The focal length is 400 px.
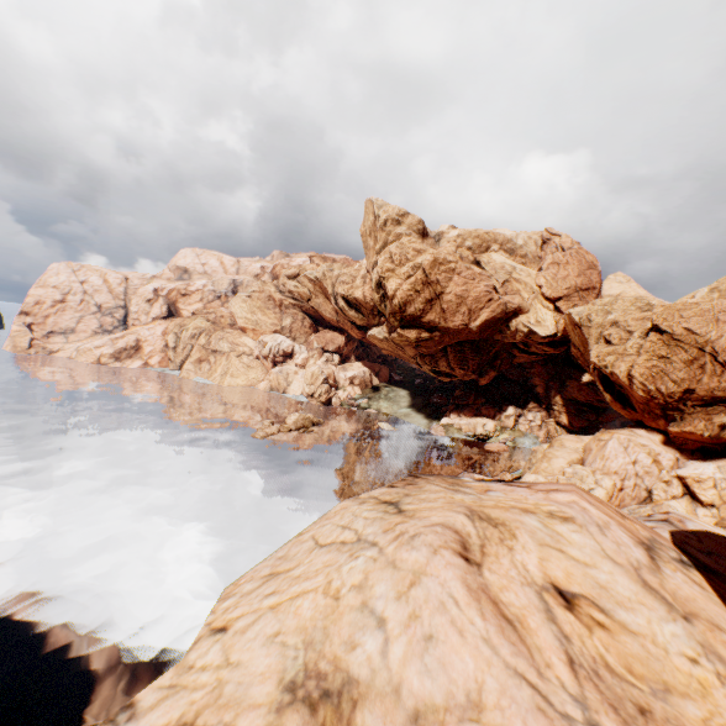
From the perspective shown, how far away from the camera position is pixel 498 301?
65.3 meters

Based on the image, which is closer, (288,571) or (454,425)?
(288,571)

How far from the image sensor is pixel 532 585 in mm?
6299

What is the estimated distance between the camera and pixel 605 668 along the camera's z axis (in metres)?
5.37

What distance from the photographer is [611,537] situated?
815 cm

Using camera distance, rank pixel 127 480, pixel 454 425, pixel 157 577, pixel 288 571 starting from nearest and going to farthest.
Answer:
pixel 288 571, pixel 157 577, pixel 127 480, pixel 454 425

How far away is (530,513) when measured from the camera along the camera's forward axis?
26.4ft

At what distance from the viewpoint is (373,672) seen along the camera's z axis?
194 inches

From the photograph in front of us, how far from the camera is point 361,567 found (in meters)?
6.35

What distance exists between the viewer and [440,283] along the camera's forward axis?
64.3 metres

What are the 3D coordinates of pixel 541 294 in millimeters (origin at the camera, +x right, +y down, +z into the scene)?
(31490, -12229, 70406)

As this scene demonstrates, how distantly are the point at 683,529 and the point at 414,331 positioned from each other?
56782 millimetres

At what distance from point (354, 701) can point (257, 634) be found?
182 centimetres

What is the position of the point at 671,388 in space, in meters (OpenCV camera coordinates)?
(31.99, 2.55, 42.09)

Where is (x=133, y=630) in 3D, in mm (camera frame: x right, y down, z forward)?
(-13443, 15638, 23273)

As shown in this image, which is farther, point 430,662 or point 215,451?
point 215,451

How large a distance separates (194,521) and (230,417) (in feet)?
117

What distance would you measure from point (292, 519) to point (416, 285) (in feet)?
136

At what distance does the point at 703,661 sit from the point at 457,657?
3.91 meters

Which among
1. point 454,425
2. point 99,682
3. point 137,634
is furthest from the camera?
point 454,425

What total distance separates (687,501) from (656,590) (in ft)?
150

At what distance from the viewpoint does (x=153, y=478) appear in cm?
4279

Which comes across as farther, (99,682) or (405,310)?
(405,310)
